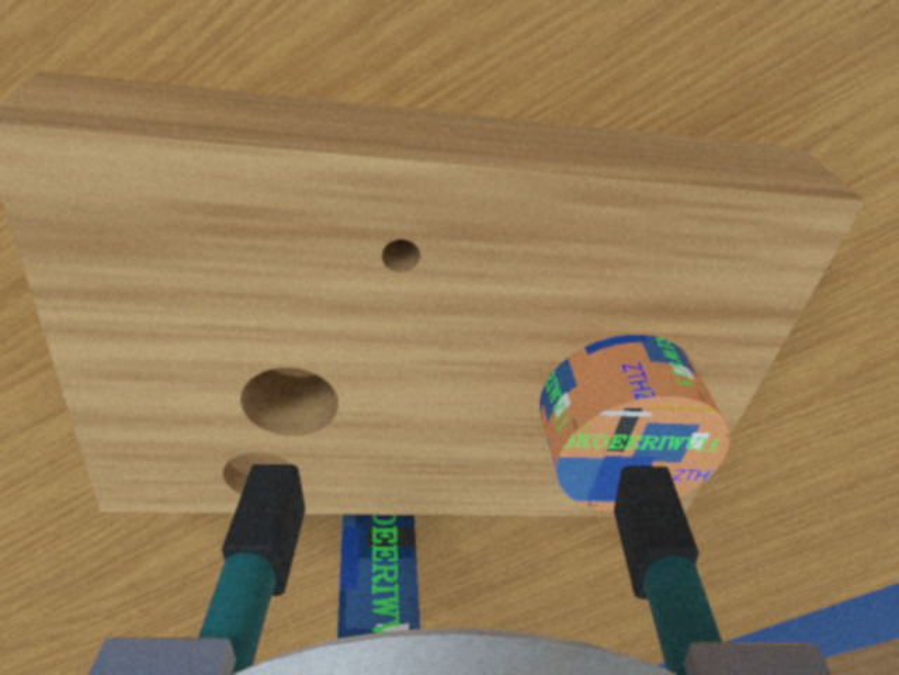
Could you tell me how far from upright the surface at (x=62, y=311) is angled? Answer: 90°
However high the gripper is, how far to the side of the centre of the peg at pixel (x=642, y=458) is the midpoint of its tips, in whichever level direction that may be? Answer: 55 millimeters
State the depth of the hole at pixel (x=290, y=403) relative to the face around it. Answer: 25 millimeters
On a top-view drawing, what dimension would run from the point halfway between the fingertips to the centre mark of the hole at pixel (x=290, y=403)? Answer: 45 millimeters
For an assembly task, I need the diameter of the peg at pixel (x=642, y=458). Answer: 45 millimeters
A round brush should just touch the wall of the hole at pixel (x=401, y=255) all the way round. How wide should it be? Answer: 9 millimeters
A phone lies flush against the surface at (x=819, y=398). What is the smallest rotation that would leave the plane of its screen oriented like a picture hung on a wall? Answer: 90°
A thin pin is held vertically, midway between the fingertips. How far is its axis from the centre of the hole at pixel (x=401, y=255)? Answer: 29 millimeters
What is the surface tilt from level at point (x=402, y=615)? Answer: 90°
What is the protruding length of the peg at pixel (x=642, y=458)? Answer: 24 millimeters
